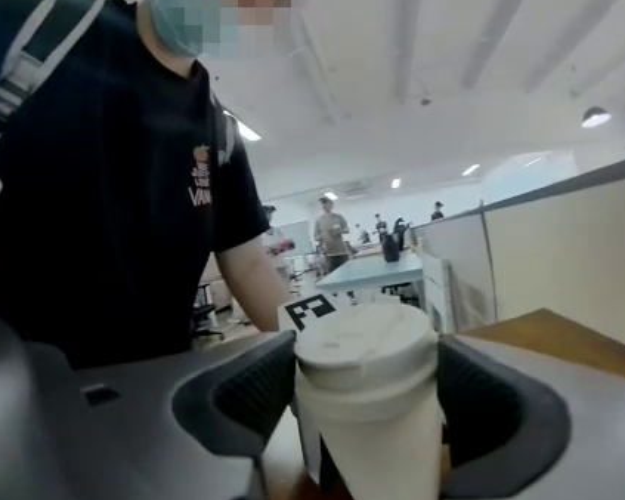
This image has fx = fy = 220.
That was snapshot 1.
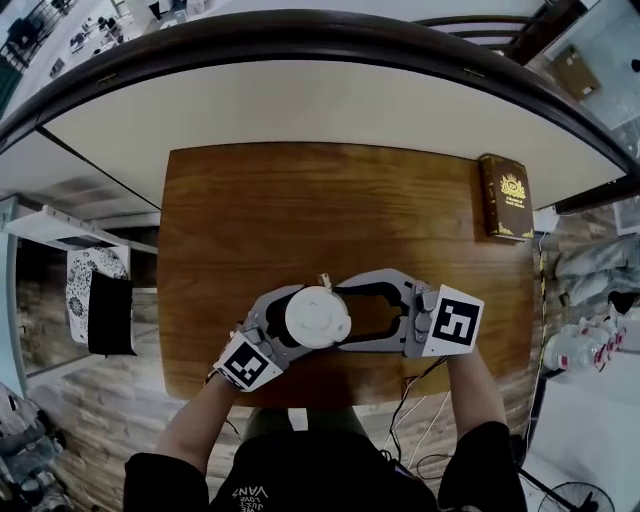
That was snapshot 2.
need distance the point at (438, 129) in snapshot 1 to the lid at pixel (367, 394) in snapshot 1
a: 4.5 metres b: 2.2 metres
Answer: a
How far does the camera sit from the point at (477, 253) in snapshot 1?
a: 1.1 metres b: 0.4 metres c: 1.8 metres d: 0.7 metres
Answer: d
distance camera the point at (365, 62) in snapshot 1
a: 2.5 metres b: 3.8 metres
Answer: a
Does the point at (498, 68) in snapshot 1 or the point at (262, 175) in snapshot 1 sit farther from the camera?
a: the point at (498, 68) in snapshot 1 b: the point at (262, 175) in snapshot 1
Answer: b
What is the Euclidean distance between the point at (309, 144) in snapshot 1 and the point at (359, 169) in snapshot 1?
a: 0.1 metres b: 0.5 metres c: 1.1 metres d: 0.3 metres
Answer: c
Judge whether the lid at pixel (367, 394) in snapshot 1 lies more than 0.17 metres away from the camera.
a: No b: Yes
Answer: a
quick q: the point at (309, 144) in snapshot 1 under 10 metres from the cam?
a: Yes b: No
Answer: a
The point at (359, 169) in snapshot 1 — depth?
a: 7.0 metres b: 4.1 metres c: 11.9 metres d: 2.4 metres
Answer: b
